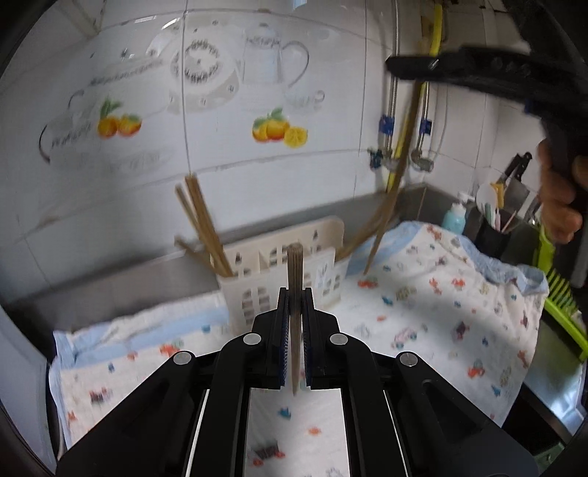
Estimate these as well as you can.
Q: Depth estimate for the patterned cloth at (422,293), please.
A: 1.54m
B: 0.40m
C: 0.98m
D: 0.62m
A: B
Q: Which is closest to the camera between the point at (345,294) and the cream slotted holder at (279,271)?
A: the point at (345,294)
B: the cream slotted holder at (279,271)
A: B
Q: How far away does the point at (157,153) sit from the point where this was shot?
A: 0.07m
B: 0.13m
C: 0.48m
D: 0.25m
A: D
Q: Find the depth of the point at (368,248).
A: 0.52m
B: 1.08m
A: A
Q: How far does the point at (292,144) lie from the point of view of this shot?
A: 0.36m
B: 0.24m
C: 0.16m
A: A
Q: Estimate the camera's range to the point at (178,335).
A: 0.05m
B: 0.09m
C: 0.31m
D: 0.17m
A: C
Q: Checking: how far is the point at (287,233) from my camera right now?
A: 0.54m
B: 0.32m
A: B
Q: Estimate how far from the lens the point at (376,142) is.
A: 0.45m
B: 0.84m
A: A
